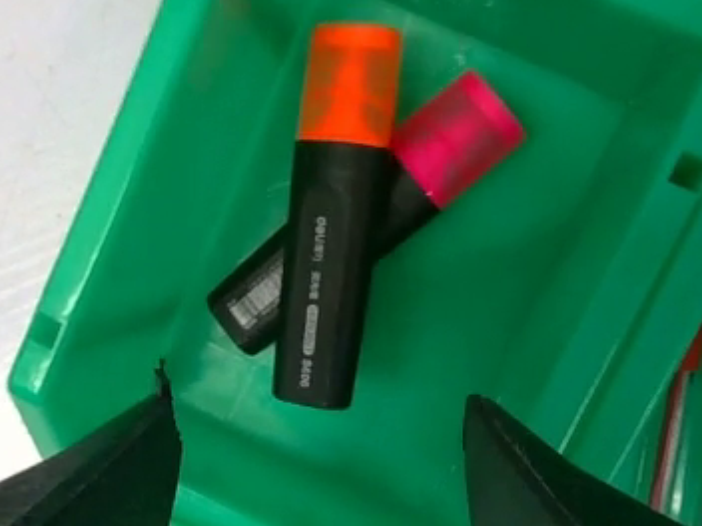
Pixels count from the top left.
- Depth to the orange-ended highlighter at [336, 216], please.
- approx. 0.217 m
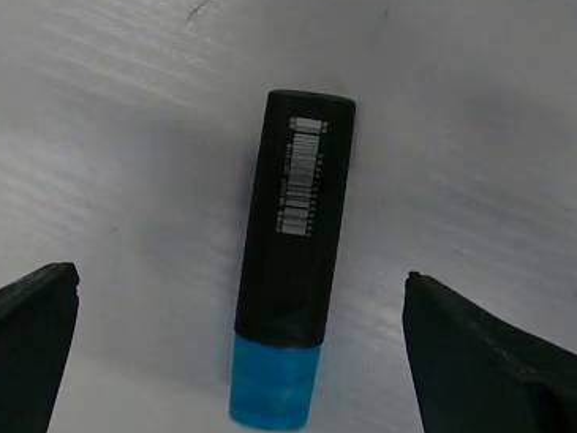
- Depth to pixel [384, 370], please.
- approx. 0.203 m
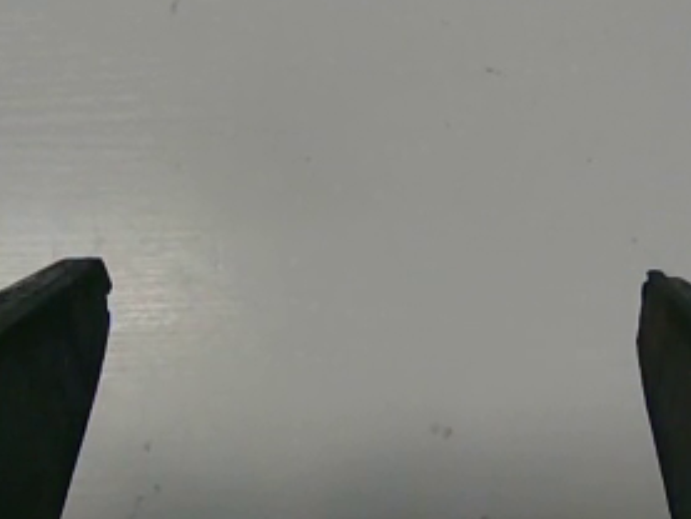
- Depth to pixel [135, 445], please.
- approx. 0.390 m
